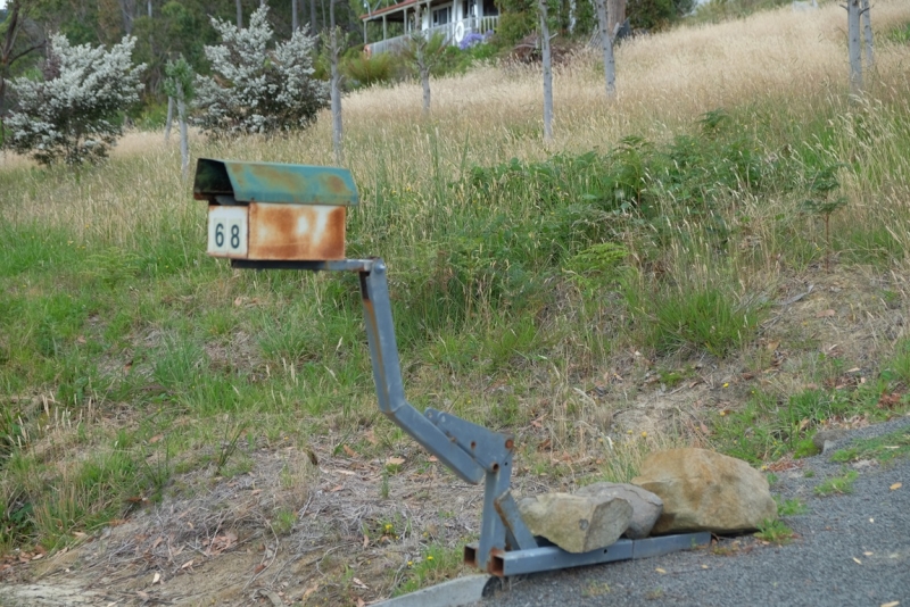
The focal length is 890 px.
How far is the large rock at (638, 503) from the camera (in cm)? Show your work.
Endpoints: (591, 483), (649, 534)
True span: about 32.1 cm
Span in the image = sqrt((649 - 591)^2 + (534 - 483)^2) = 77 px
Distance = focal length * true span / span in the image = 890 * 32.1 / 77 = 371.0 cm
